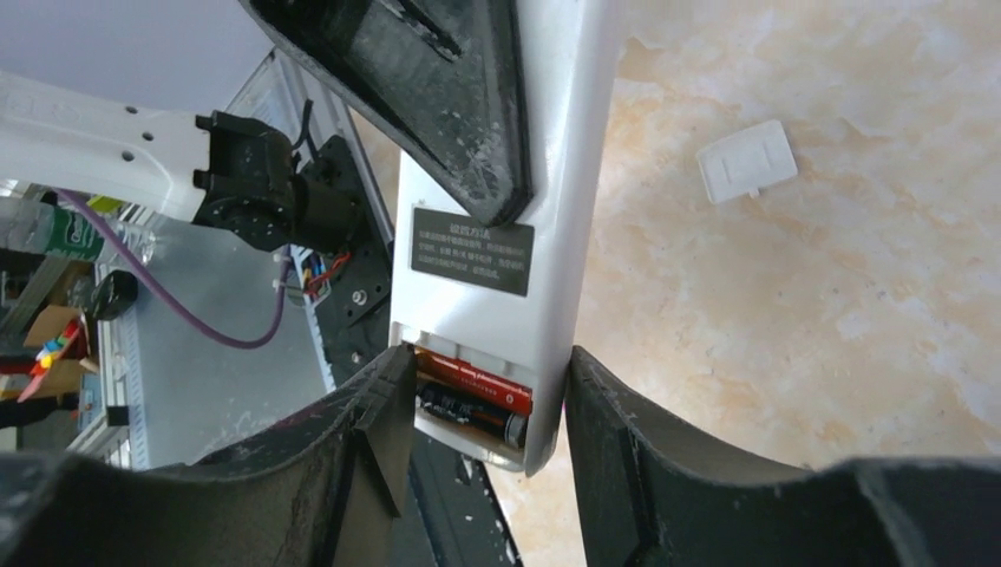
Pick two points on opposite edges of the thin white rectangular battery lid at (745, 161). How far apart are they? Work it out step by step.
Actual size: about 3.9 cm
Edges: (736, 134), (757, 194)
Apparent size = sqrt((757 - 736)^2 + (194 - 134)^2) = 64 px
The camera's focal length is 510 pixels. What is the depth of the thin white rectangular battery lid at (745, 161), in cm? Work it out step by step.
Distance from the camera = focal length * actual size / apparent size = 510 * 3.9 / 64 = 31.1 cm
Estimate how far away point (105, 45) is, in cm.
55.9
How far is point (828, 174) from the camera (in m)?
0.277
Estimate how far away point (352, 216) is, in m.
0.466
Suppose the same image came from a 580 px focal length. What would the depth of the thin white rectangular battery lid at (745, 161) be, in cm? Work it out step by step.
Distance from the camera = focal length * actual size / apparent size = 580 * 3.9 / 64 = 35.3 cm
